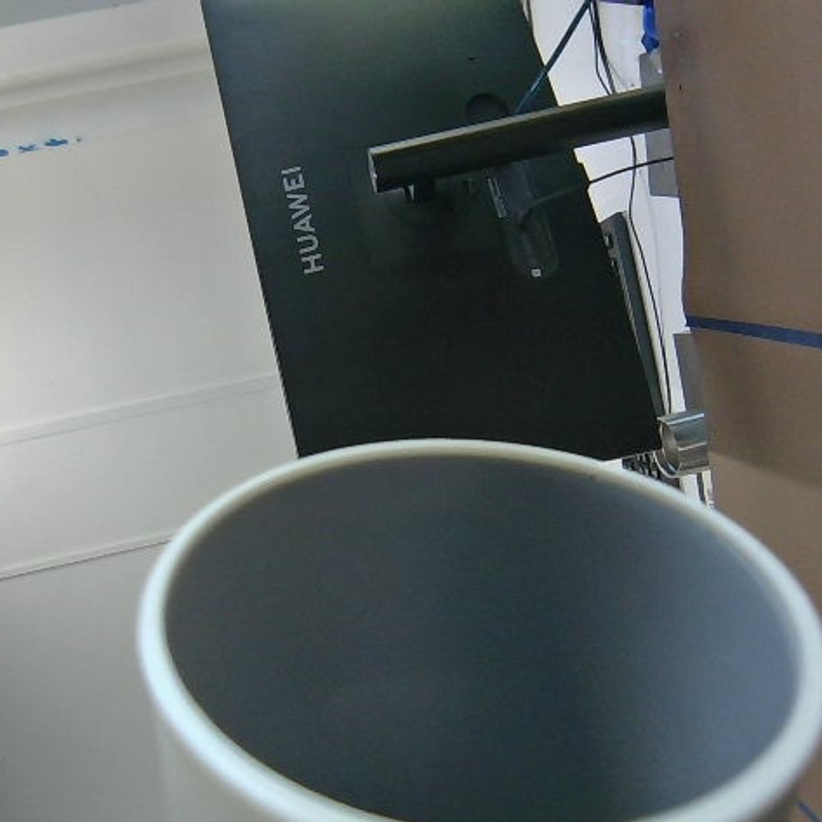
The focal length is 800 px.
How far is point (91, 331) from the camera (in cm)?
259.0
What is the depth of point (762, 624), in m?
0.12
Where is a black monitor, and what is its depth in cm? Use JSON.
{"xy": [426, 322], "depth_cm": 70.5}
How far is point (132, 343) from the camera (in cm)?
260.3
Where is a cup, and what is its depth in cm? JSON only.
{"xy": [407, 635], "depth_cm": 14.9}
